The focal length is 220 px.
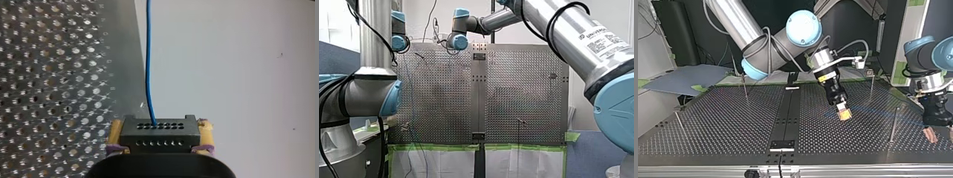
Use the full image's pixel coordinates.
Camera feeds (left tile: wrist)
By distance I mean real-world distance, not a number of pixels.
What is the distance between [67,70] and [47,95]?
0.04 metres

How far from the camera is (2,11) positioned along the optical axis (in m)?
0.29

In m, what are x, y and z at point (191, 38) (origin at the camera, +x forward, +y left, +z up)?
(0.360, -0.053, 0.092)

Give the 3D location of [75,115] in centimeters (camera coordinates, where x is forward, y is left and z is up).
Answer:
(31.0, 11.5, -2.9)

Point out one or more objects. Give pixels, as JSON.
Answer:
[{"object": "blue cable", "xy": [148, 56]}, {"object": "black connector", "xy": [160, 129]}]

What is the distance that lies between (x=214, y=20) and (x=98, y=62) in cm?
20.2

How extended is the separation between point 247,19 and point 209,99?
0.518 feet

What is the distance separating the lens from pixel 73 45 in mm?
314

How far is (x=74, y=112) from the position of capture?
0.31 meters

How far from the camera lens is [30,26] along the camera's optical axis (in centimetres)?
30.2

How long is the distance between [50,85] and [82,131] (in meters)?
0.07

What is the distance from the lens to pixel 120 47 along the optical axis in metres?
0.33

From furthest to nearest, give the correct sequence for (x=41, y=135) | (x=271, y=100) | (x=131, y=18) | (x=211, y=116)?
1. (x=271, y=100)
2. (x=211, y=116)
3. (x=131, y=18)
4. (x=41, y=135)

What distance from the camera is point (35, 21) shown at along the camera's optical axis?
0.996 feet

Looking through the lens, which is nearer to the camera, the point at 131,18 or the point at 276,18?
the point at 131,18

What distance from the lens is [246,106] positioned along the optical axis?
1.245 feet

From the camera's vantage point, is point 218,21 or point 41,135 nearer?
point 41,135

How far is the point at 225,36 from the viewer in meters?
0.38
